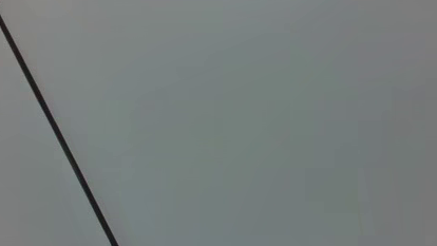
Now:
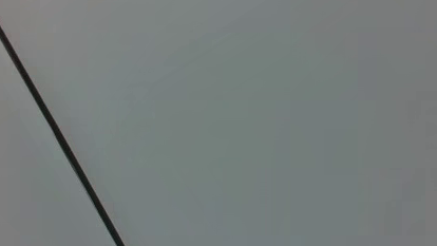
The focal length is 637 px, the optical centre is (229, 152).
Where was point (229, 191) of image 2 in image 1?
out of view
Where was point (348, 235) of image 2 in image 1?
out of view
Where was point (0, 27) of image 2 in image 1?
[66, 146]
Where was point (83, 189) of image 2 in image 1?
out of view
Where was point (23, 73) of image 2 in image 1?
[85, 186]
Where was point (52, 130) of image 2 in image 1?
[108, 239]
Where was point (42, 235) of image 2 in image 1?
out of view
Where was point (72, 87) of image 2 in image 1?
[127, 199]
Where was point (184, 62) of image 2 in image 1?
[229, 177]
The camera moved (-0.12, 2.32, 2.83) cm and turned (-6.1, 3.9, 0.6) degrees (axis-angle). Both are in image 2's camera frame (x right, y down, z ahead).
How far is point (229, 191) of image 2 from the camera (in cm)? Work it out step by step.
Match in image 1: out of view, so can't triangulate
Estimated depth ≈ 33.3 cm
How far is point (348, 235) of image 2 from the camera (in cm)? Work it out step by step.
Match in image 1: out of view, so can't triangulate
Estimated depth ≈ 33.4 cm
